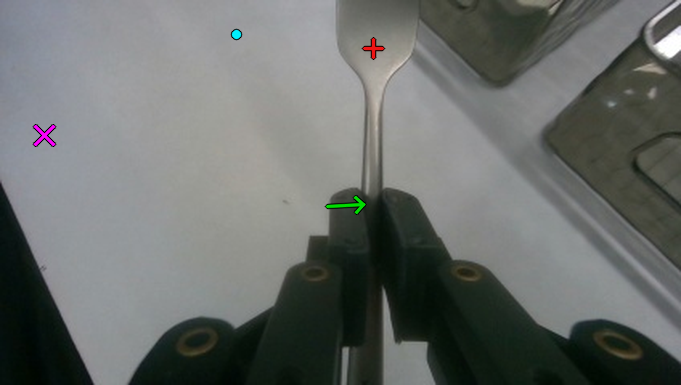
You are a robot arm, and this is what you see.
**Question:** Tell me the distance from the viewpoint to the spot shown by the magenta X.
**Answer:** roughly 8.5 in

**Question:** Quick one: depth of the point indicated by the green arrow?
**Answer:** roughly 3.5 in

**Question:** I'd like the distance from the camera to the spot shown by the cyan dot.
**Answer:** roughly 8.9 in

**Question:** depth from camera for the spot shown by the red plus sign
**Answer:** roughly 3.5 in

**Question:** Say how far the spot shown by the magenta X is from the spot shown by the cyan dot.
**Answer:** roughly 5.3 in

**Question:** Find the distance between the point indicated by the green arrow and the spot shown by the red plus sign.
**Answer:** roughly 1.5 in

